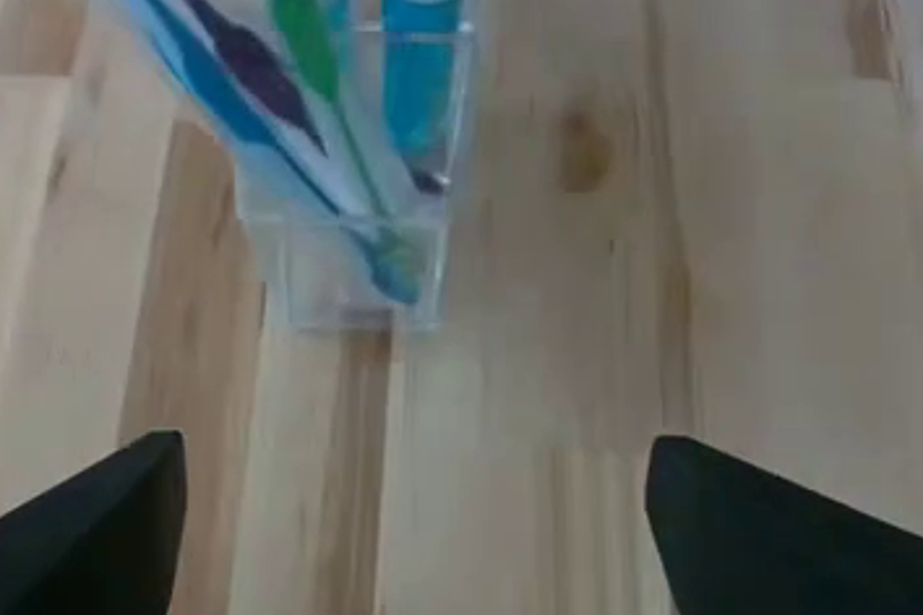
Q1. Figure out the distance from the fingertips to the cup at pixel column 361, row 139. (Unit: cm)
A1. 14.4

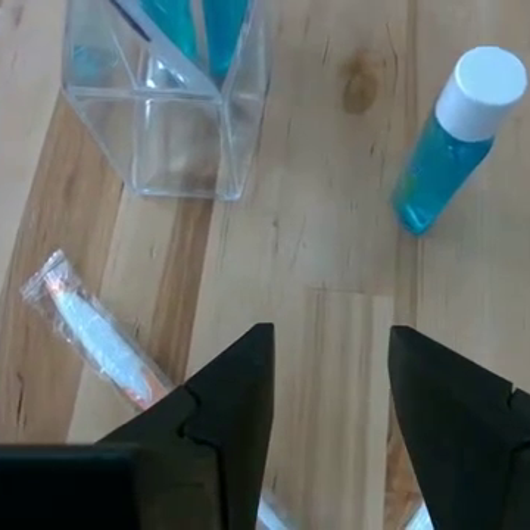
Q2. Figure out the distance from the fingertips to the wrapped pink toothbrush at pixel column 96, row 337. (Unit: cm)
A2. 13.2

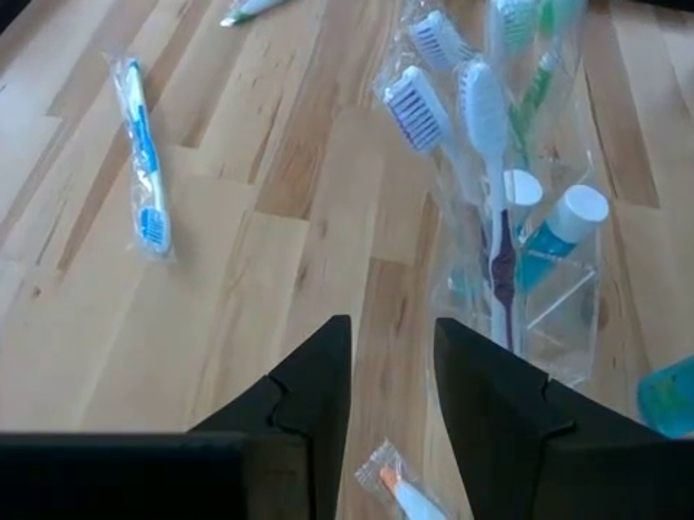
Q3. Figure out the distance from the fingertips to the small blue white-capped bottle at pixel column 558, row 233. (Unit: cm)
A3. 16.3

